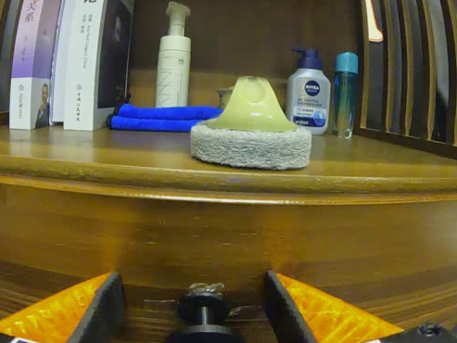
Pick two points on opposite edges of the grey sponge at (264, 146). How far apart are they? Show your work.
True size ≈ 7.0 cm
Opposite edges: (190, 143), (309, 149)
Apparent size = √((309 - 190)² + (149 - 143)²) = 119 px
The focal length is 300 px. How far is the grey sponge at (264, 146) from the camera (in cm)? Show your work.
Distance = focal length · true size / apparent size = 300 · 7.0 / 119 = 17.6 cm
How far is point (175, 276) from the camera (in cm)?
14.4
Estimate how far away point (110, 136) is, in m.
0.265
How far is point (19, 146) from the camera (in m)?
0.182
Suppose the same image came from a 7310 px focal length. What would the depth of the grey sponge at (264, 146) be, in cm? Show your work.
Distance = focal length · true size / apparent size = 7310 · 7.0 / 119 = 430.0 cm
